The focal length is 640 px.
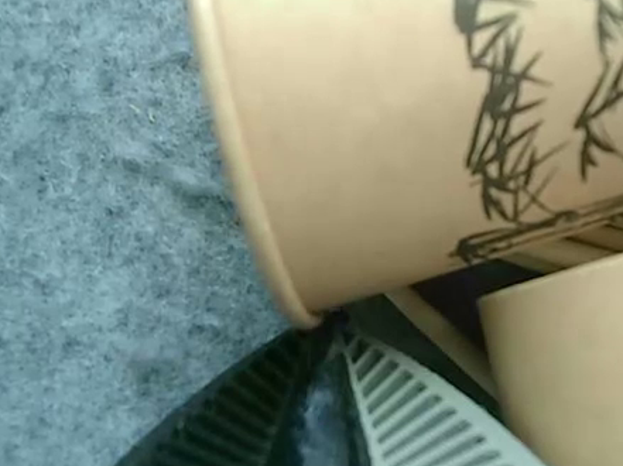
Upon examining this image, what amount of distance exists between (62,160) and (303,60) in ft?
0.32

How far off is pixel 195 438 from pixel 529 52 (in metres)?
0.07

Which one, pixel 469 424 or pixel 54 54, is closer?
pixel 469 424

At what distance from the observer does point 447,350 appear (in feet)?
0.42

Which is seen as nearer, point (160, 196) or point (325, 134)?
point (325, 134)

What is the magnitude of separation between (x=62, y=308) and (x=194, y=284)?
0.03 m

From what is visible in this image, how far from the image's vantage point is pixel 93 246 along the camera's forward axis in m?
0.15

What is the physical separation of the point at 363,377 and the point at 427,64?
0.209 ft

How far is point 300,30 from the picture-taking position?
7.1 centimetres

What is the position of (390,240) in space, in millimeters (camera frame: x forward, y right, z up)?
(83, 10, -1)

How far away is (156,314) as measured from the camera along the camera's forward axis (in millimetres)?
142

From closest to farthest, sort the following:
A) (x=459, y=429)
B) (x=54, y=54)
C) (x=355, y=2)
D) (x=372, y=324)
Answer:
(x=355, y=2), (x=459, y=429), (x=372, y=324), (x=54, y=54)

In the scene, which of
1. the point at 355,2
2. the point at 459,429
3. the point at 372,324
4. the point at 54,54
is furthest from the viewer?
the point at 54,54

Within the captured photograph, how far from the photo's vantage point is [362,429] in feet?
0.33

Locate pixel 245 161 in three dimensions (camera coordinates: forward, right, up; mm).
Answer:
(76, -8, 8)

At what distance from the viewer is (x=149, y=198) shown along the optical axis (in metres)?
0.14

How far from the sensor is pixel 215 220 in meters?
0.14

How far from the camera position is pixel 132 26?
0.491 feet

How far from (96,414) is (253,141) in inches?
3.66

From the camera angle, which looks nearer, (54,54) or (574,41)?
(574,41)

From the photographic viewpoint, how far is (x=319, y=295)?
0.09m

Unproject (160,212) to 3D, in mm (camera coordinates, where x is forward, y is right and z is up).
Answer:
(144, -34, 5)
